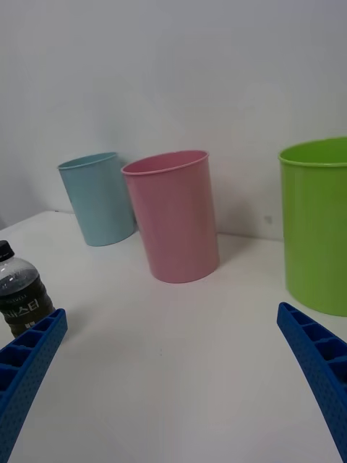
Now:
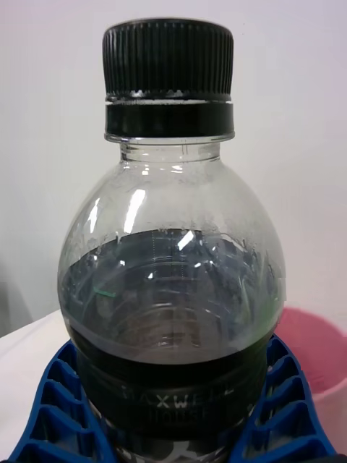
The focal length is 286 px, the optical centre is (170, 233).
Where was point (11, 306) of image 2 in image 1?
out of view
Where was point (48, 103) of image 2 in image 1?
out of view
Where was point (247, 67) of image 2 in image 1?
out of view
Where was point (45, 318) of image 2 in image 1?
[26, 219]
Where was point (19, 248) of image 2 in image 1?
out of view
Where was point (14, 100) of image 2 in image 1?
out of view
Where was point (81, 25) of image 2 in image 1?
out of view
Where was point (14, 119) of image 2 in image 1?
out of view
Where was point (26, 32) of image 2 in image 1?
out of view
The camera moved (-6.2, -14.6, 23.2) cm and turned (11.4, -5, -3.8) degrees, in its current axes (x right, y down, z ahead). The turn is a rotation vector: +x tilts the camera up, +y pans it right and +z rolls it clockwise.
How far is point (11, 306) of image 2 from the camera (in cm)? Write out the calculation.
In image 1: out of view, so can't triangulate
Depth ≈ 143.1 cm
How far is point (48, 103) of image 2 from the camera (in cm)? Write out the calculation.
In image 1: out of view, so can't triangulate
Depth ≈ 76.8 cm
